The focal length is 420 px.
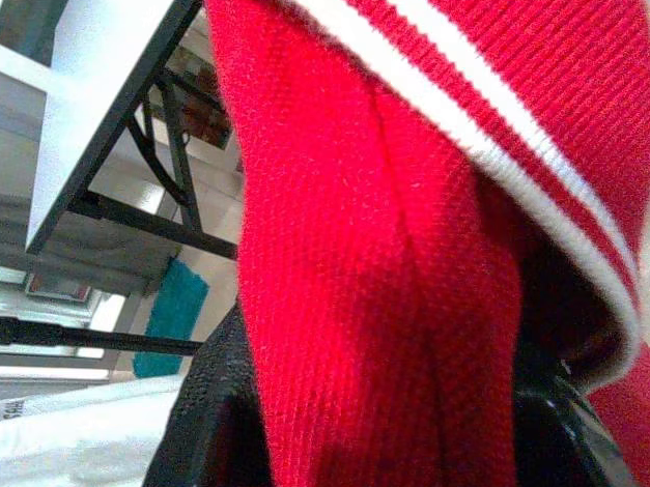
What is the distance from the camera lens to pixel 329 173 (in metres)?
0.058

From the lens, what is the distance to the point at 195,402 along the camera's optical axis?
0.061 m

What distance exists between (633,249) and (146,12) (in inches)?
20.12

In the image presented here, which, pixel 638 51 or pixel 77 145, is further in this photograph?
pixel 77 145

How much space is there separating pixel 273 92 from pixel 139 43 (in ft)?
1.482

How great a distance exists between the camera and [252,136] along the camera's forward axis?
62 mm

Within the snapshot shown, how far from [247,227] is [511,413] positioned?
1.80 inches

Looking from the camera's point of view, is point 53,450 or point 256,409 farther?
point 53,450

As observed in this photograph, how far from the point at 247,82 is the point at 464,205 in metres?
0.036

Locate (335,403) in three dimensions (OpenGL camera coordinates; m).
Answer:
(0.001, -0.021, -0.055)

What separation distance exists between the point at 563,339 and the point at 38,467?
531 millimetres

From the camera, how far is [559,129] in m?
0.055

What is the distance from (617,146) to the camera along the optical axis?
57 mm

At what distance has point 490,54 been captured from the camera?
0.178ft

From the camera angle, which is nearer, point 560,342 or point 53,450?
point 560,342

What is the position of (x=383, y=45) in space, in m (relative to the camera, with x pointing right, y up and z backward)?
(0.008, 0.027, -0.056)

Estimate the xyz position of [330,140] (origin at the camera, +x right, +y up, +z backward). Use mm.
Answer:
(1, 14, -59)

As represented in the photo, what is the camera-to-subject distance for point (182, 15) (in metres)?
0.410

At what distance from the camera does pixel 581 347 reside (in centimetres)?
6.9

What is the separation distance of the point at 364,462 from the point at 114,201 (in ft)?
2.226

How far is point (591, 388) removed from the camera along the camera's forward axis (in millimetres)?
71
